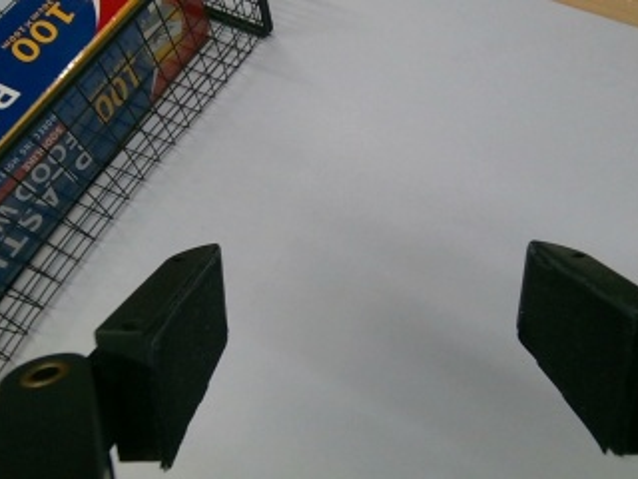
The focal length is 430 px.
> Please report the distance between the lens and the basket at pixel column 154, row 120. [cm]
about 25.7 cm
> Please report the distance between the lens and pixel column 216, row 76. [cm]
about 26.8 cm
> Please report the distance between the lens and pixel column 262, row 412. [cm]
about 19.1 cm
